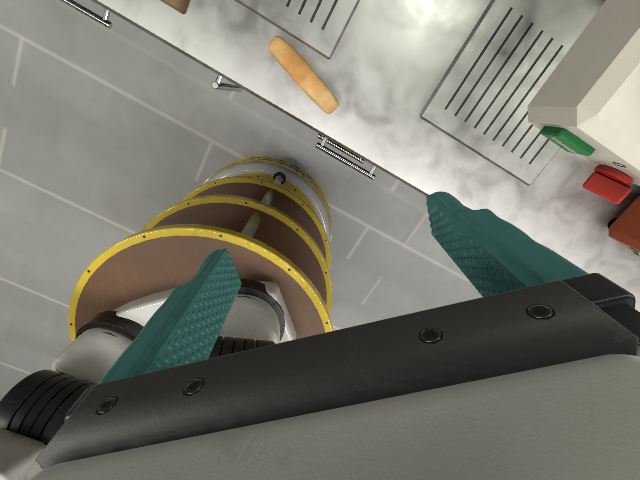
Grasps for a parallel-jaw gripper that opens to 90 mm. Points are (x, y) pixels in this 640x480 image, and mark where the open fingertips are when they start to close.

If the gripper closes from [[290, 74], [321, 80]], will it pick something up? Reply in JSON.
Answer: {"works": false, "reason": "too_narrow"}

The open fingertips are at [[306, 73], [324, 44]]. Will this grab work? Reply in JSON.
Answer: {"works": false, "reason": "finger_hits_object"}

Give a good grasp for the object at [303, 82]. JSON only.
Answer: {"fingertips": [[292, 90], [317, 62]]}

